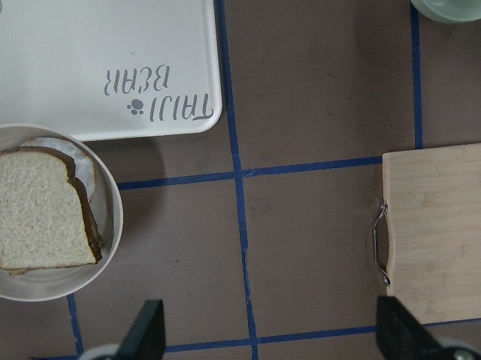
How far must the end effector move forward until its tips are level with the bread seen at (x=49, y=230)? 210 millimetres forward.
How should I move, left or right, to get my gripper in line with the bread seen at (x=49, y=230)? For the bread seen at (x=49, y=230), it's left.
